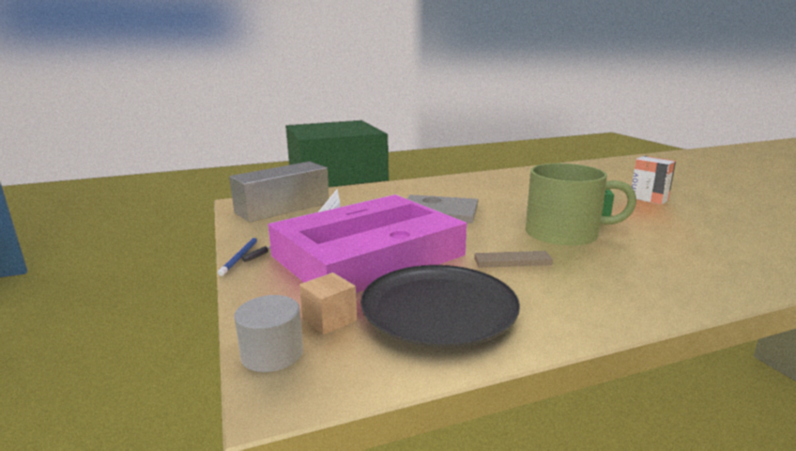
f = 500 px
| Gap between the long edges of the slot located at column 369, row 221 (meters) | 0.043 |
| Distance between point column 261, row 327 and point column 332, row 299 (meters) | 0.070 |
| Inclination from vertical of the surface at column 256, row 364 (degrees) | 0 |
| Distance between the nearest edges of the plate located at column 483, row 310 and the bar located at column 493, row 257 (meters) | 0.029 |
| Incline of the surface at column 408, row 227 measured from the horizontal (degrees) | 2 |
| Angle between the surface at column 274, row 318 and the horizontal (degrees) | 1 |
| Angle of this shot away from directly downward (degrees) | 69 |
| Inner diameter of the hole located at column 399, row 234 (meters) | 0.021 |
